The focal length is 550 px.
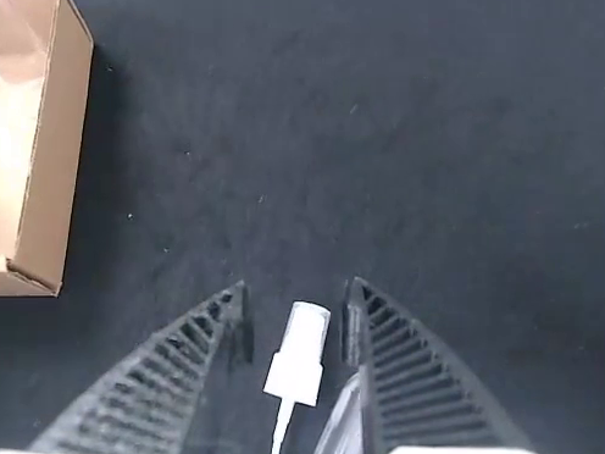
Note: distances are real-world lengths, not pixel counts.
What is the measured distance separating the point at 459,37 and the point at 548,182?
0.09 metres

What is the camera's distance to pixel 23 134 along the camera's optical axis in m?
0.28

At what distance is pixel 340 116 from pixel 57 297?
16.8cm

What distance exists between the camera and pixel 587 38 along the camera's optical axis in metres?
0.30

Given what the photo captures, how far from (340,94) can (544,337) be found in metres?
0.15

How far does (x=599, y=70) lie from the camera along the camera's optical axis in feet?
0.96

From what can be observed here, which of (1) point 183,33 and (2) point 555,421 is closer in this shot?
(2) point 555,421

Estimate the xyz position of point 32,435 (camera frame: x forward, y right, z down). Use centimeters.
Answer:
(25.0, -12.2, 9.4)

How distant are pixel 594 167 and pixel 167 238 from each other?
0.21 m

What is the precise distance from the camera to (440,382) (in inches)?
3.76

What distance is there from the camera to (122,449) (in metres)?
0.08

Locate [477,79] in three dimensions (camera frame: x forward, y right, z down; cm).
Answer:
(29.3, 9.2, -7.8)

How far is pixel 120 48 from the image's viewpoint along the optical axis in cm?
30.5

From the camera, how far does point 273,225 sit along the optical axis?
274 mm

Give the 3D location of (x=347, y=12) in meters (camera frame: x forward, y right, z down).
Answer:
(0.306, 0.025, -0.120)

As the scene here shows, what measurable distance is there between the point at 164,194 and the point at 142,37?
0.10 meters

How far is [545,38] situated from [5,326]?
1.024ft

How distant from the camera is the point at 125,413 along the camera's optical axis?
8.8cm

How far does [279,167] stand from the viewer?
283 mm

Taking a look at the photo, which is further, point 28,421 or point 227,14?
point 227,14
